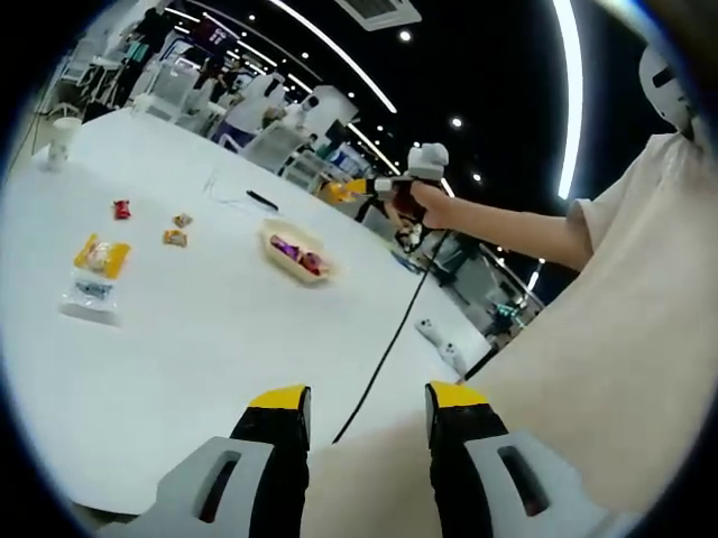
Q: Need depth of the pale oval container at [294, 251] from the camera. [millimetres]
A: 515 millimeters
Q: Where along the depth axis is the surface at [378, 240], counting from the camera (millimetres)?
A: 1691 millimeters
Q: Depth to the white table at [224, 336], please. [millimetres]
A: 247 millimeters
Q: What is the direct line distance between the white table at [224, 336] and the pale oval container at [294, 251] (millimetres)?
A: 297 millimeters
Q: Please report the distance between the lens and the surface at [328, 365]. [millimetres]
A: 343 millimeters
